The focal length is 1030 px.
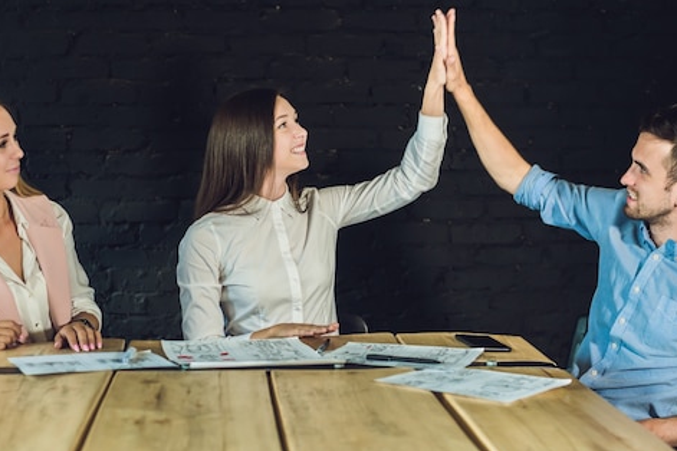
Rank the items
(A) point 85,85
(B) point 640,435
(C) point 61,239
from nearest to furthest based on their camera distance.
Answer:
1. (B) point 640,435
2. (C) point 61,239
3. (A) point 85,85

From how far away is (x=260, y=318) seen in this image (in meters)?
3.22

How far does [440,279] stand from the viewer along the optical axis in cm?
390

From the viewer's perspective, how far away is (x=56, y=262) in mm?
3098

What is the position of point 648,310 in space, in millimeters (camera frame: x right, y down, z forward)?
(805, 222, 2664)

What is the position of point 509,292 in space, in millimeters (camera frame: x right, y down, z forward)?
(656, 256, 3942)

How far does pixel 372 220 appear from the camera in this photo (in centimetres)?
385

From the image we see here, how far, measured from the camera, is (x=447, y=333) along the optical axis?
270 cm

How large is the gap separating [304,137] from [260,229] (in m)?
0.32

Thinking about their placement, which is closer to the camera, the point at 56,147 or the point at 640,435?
the point at 640,435

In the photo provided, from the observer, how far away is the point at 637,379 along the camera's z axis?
2683 mm

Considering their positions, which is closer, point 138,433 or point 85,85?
point 138,433

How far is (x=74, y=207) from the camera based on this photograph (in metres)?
3.73

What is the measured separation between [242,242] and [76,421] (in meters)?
1.42

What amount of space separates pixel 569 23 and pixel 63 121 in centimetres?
190

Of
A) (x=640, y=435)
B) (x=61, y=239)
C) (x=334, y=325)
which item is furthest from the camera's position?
(x=61, y=239)

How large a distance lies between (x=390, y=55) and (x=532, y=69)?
547mm

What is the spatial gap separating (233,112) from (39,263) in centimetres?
75

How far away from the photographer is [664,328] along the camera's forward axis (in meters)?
2.64

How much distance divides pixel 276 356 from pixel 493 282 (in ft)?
5.73

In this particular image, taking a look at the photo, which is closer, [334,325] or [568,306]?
[334,325]

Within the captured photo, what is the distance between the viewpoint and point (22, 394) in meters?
2.02

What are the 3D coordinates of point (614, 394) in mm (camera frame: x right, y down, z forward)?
(731, 447, 2724)
